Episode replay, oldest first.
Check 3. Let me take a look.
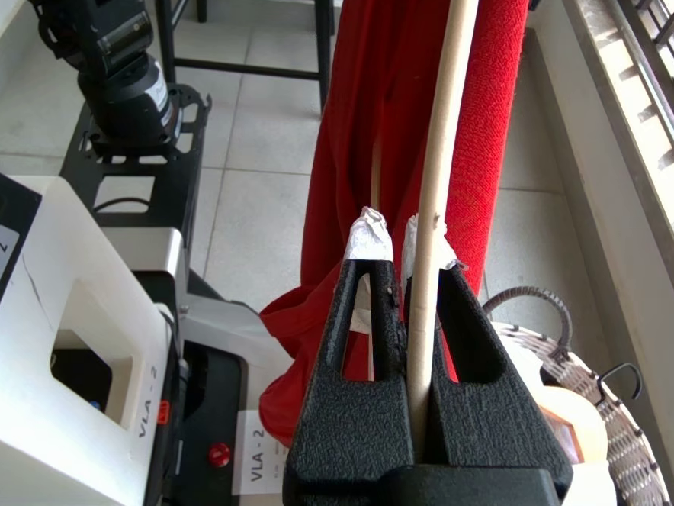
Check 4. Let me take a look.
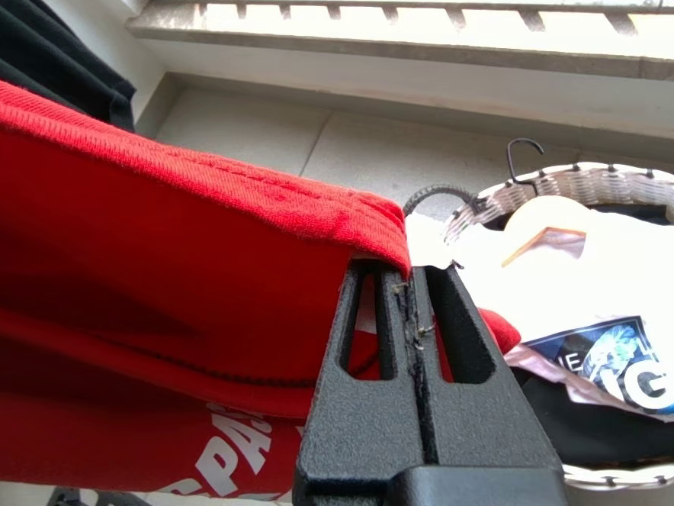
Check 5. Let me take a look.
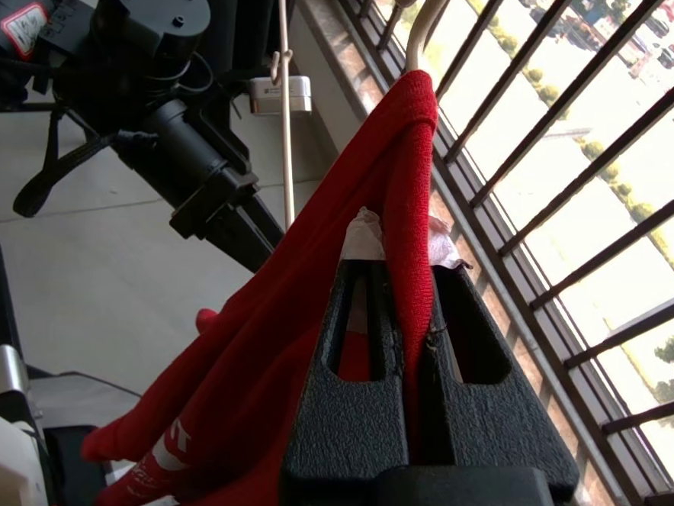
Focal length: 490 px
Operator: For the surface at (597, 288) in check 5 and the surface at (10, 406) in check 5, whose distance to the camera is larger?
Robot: the surface at (597, 288) in check 5
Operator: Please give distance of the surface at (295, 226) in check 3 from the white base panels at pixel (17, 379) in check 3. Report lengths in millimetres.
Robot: 898 mm
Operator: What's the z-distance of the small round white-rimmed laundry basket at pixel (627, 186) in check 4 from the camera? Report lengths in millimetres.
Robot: 566 mm
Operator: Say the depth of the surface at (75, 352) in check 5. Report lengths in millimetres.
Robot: 1018 mm
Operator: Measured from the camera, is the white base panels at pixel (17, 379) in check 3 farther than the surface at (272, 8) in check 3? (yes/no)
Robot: no
